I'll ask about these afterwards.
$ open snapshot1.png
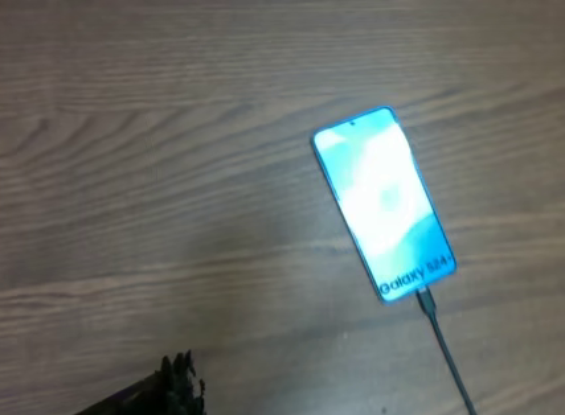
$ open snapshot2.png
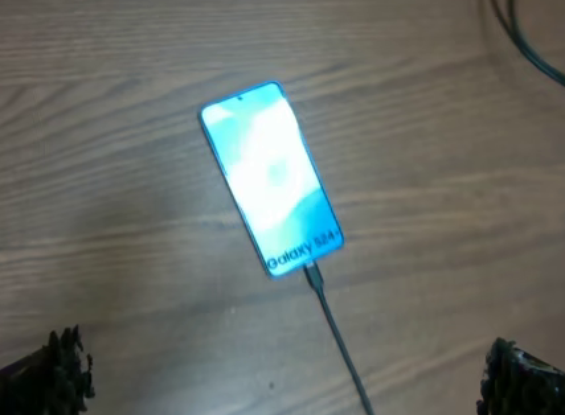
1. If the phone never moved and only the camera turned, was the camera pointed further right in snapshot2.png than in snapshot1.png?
yes
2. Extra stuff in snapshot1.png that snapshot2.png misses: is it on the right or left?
left
